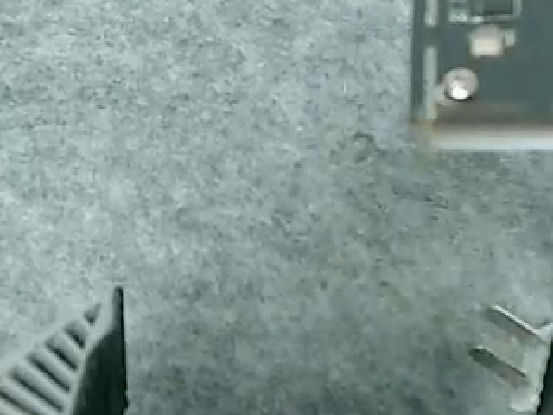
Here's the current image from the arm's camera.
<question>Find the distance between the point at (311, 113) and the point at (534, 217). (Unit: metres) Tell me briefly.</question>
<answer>Around 0.058 metres, point to point.</answer>
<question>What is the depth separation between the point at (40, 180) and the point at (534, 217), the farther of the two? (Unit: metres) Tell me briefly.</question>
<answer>0.028 metres, approximately.</answer>
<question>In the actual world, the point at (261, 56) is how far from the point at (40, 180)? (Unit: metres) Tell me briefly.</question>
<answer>I get 0.060 metres.</answer>
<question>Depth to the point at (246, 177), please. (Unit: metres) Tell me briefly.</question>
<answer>Looks like 0.174 metres.</answer>
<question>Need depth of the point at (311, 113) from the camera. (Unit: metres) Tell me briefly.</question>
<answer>I'd estimate 0.183 metres.</answer>
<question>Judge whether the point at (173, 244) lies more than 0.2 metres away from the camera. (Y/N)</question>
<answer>N</answer>
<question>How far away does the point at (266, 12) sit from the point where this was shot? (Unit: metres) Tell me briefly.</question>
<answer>About 0.190 metres from the camera.</answer>
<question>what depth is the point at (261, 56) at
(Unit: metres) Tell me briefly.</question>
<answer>0.185 metres, roughly.</answer>
